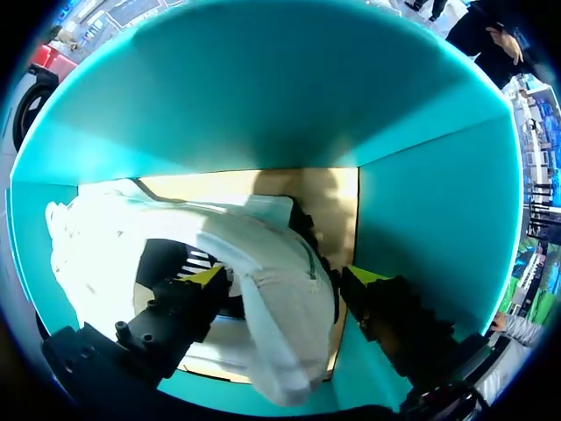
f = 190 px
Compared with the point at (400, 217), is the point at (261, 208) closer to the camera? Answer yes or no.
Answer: no
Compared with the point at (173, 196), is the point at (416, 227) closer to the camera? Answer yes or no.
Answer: yes
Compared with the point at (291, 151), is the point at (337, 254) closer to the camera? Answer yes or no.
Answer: no
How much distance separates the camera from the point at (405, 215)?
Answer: 8.7 cm
